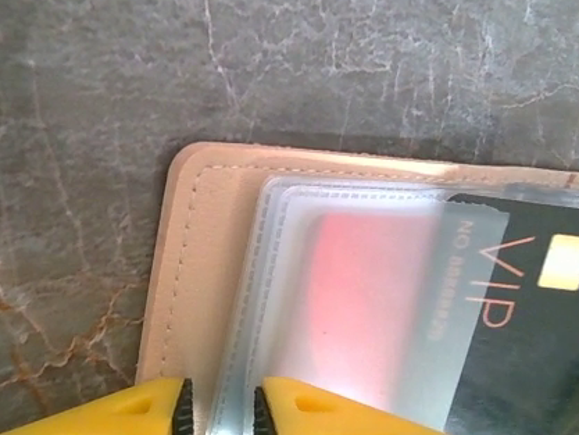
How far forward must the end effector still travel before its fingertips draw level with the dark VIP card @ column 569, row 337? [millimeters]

Roughly 23 mm ahead of the tips.

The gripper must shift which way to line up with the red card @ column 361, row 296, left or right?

Confirmed: right.

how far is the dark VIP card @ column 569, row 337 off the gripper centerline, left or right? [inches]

That's 2.9 in to the right.

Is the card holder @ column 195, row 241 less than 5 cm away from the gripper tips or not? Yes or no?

Yes.

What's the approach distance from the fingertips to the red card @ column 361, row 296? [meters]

Something like 0.013 m.

